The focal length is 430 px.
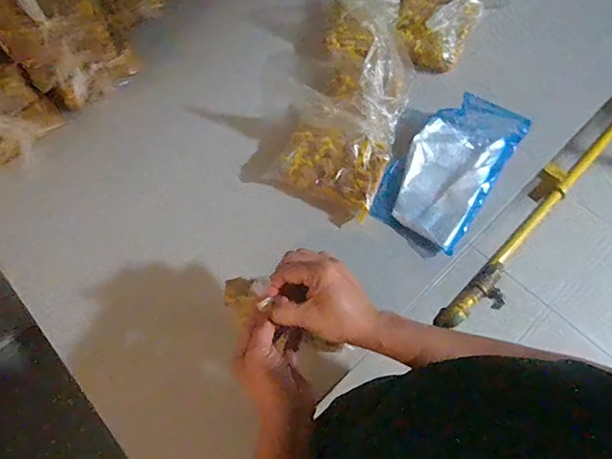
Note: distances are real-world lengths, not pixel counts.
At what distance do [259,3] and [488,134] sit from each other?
1.896 ft

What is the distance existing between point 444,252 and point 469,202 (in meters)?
0.089

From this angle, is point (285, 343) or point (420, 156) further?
point (420, 156)

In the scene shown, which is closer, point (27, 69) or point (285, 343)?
point (285, 343)

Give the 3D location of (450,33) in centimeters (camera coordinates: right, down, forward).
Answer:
(23.5, -31.8, 69.6)

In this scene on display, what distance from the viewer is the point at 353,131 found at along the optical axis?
62.4 cm

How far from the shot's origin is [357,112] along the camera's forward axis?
62.2cm

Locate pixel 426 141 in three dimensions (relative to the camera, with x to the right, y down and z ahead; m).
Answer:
(0.183, -0.134, 0.650)

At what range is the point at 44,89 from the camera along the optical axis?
64.9cm

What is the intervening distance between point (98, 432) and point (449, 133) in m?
0.620

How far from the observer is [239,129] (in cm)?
70.9

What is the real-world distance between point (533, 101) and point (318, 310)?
0.676 metres

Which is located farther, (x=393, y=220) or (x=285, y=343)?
(x=393, y=220)

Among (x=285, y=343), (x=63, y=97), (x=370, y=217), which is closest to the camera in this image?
(x=285, y=343)

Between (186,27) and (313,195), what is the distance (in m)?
0.581

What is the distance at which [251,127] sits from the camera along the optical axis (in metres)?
0.697

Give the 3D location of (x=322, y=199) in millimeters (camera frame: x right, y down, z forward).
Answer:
(24, -44, 621)

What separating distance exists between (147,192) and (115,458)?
1.291 ft

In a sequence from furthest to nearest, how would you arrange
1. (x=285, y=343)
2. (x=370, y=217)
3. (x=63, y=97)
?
(x=63, y=97) > (x=370, y=217) > (x=285, y=343)

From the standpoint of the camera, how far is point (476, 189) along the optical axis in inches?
24.32

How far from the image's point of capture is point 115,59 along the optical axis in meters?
0.680

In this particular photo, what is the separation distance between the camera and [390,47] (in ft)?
2.167

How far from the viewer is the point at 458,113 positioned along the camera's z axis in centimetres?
64.8
